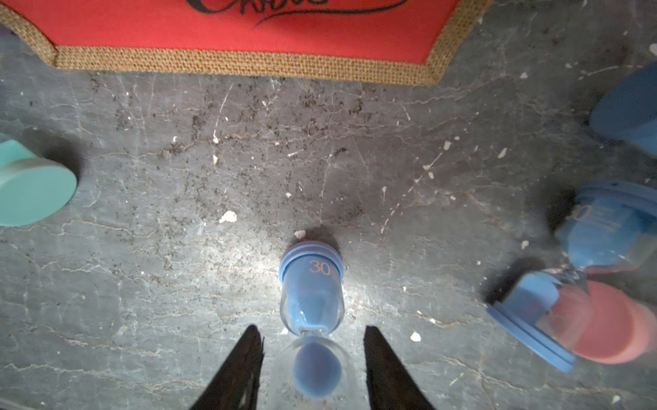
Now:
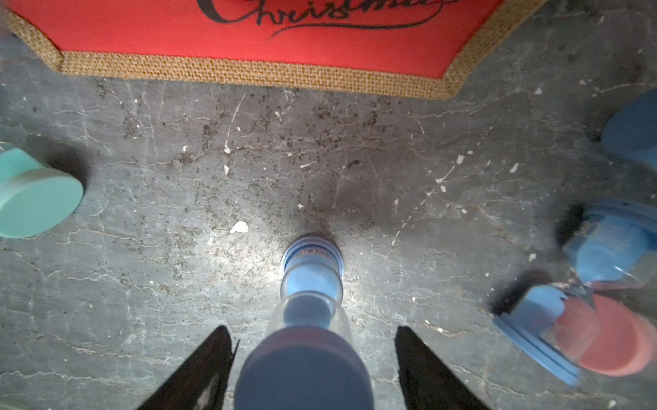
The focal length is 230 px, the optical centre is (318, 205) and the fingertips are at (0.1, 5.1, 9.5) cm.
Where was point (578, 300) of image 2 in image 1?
[572, 286]
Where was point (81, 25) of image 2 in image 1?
[73, 19]
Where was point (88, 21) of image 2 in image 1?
[80, 14]
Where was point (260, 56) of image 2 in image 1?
[245, 46]
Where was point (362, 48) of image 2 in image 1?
[344, 35]
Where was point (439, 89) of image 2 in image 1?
[422, 74]
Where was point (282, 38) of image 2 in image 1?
[265, 27]
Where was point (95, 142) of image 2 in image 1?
[89, 134]
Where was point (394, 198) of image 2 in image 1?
[382, 186]
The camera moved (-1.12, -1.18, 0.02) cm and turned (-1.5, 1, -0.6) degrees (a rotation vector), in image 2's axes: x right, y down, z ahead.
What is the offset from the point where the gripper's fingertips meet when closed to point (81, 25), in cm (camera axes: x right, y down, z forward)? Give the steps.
Match in image 1: (73, 19)
Lens distortion: small
Corrected for the turn = (73, 19) rotated by (1.5, -1, 0.6) degrees = (61, 2)
Disparity in y = 2 − 25 = -23 px
Pixels from centre = 2 − 205 = -203 px
Depth = (focal length × move down − pixels from centre × move ahead) ÷ disparity = (230 × (-1.18) − (-203) × 0.02) ÷ (-23) = (-271.4 − (-4.06)) ÷ (-23) = -267.34 ÷ (-23) = 11.6 cm
Right of the camera ≈ -11.9 cm
Down from the camera ≈ -8.5 cm
Offset = (right, down, depth) − fingertips = (-11.9, -8.5, 11.6) − (0.1, 5.1, 9.5) = (-12.0, -13.6, 2.1) cm
Between the fingers? no
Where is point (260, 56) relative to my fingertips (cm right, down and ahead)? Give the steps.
Match in image 1: (245, 46)
Lens distortion: small
Corrected for the turn = (245, 46) rotated by (1.5, -1, 0.6) degrees = (241, 35)
Disparity in y = 35 − 56 = -21 px
Pixels from centre = 35 − 205 = -170 px
Depth = (focal length × move down − pixels from centre × move ahead) ÷ disparity = (230 × (-1.18) − (-170) × 0.02) ÷ (-21) = (-271.4 − (-3.4)) ÷ (-21) = -268 ÷ (-21) = 12.8 cm
Right of the camera ≈ -3.2 cm
Down from the camera ≈ -7.8 cm
Offset = (right, down, depth) − fingertips = (-3.2, -7.8, 12.8) − (0.1, 5.1, 9.5) = (-3.3, -12.9, 3.3) cm
Between the fingers? no
